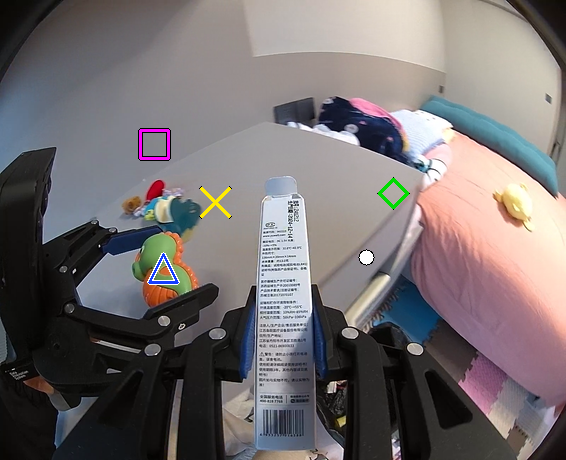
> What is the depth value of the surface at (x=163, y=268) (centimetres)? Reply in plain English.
The depth is 13.9 cm.
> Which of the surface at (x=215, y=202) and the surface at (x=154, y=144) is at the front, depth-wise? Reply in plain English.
Looks like the surface at (x=215, y=202).
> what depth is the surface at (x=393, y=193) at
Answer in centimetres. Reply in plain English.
Roughly 29.9 cm from the viewpoint.
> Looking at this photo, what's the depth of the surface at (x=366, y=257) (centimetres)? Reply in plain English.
Close to 29.4 cm.
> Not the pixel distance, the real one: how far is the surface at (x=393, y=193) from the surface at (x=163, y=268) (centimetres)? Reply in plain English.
Just about 31.6 cm.
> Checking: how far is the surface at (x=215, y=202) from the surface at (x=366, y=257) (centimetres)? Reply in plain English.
Straight line: 24.8 cm.
